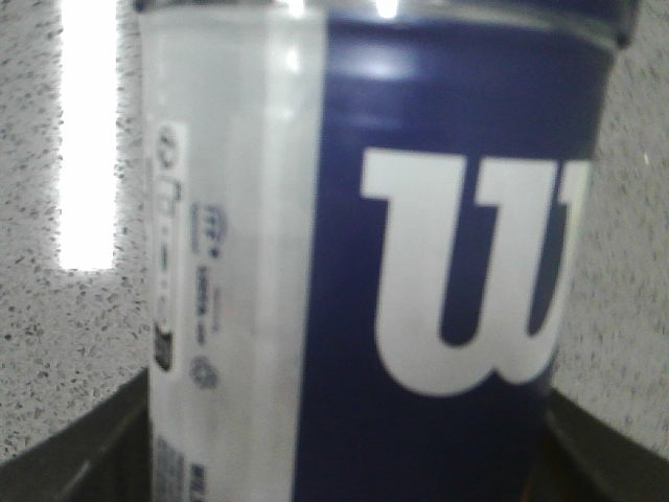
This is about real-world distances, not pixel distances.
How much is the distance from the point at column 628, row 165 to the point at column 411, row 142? 24.1 cm
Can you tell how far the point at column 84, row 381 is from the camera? 19.8 cm
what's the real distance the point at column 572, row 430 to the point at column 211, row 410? 4.7 cm
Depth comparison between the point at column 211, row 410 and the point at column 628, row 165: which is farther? the point at column 628, row 165
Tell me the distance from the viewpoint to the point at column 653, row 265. 25.7 cm
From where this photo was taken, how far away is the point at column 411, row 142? 5.3 cm
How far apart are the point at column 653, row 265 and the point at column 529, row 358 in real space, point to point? 23.6 cm
